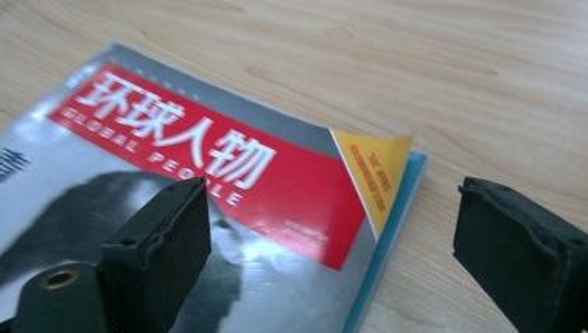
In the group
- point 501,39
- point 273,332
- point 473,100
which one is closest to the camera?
point 273,332

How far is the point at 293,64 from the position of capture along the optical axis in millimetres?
216

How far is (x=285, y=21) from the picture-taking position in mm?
242

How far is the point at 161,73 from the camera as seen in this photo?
208mm

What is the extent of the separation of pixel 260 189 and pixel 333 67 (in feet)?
0.316

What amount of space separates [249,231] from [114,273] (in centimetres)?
8.7

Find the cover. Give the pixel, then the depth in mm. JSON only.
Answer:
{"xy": [209, 167], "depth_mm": 171}

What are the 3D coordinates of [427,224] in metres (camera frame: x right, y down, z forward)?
(0.061, 0.027, 0.153)

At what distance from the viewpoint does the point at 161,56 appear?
9.02 inches

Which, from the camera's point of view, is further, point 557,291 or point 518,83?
point 518,83

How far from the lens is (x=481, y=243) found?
8.3 centimetres

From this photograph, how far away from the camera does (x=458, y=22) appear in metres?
0.228

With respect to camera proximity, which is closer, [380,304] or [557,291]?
[557,291]

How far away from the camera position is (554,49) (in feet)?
0.682

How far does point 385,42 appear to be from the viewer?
0.221m

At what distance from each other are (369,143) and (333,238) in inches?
2.07

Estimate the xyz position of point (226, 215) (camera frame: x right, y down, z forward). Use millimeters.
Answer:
(-31, 23, 156)

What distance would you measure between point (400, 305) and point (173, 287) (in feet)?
0.316
